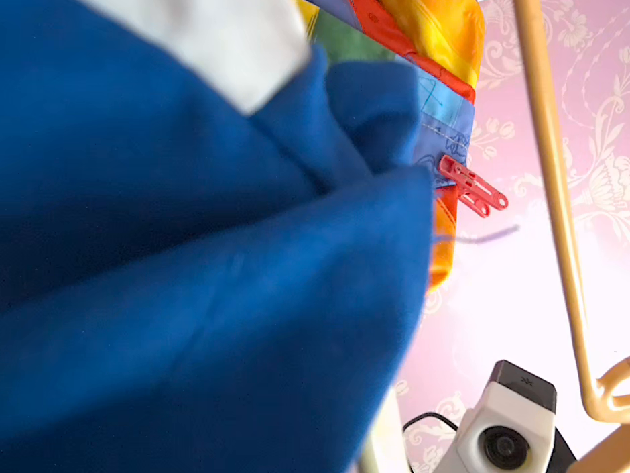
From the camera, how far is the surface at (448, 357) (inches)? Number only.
25.9

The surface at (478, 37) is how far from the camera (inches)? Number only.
12.3

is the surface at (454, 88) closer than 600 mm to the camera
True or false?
true

